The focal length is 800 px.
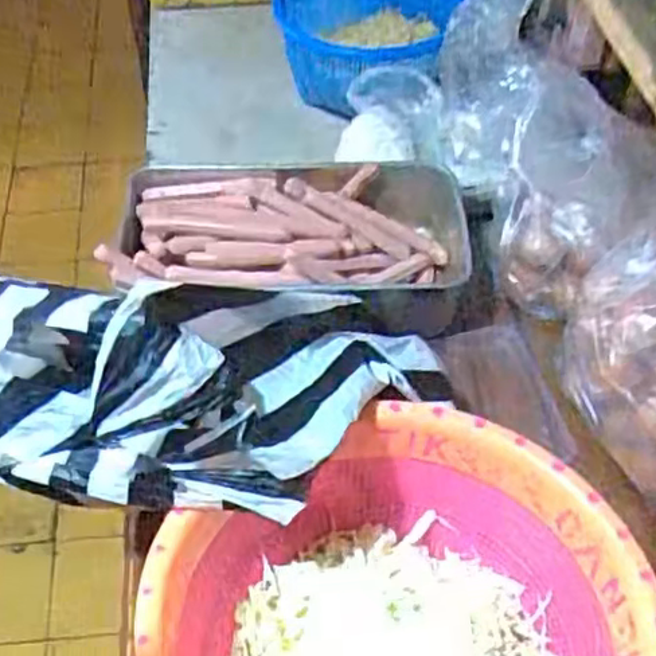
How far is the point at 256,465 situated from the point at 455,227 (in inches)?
19.14

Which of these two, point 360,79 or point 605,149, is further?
point 360,79

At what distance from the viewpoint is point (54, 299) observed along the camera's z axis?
0.513 meters

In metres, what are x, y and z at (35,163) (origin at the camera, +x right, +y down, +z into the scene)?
(-0.685, -0.380, 1.890)

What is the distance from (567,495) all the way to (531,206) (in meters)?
0.359

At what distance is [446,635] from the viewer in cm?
53.4

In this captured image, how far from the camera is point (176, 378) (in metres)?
0.488

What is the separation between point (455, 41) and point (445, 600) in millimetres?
570

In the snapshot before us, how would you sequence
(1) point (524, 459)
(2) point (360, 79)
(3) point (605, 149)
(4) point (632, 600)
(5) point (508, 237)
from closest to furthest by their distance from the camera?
(4) point (632, 600)
(1) point (524, 459)
(3) point (605, 149)
(5) point (508, 237)
(2) point (360, 79)

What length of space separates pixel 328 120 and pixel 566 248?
0.362m

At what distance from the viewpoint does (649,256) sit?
72.3 centimetres

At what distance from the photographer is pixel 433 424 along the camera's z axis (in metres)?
0.582

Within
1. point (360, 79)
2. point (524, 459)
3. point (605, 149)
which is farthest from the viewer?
point (360, 79)

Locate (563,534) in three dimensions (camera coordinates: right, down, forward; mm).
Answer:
(162, 143, 548)

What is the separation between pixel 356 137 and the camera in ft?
3.075

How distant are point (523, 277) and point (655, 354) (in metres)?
0.185

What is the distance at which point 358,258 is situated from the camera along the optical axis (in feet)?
2.696

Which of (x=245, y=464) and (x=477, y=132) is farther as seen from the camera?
(x=477, y=132)

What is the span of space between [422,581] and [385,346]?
0.614ft

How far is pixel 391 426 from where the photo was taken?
58.6 cm

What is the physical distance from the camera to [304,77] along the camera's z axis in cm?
101.4

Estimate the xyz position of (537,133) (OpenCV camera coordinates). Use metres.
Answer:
(0.190, -0.174, 0.782)

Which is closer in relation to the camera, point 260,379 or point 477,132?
point 260,379
